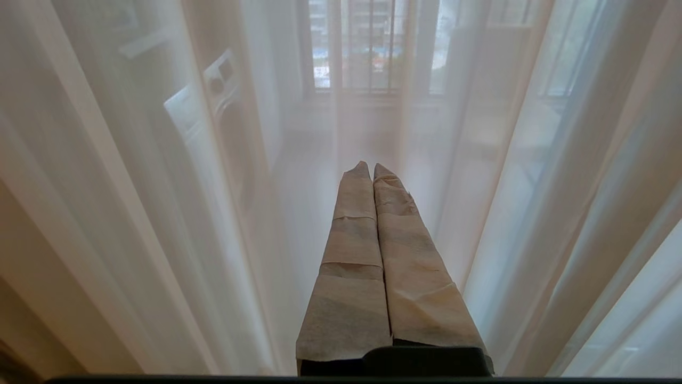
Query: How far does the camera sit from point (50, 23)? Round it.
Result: 18 in
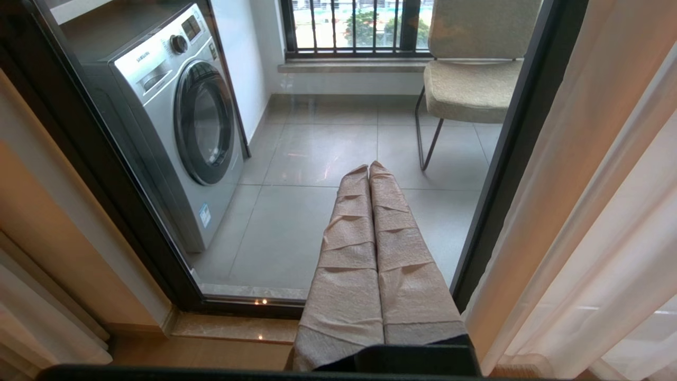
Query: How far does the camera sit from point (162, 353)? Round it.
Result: 40 in
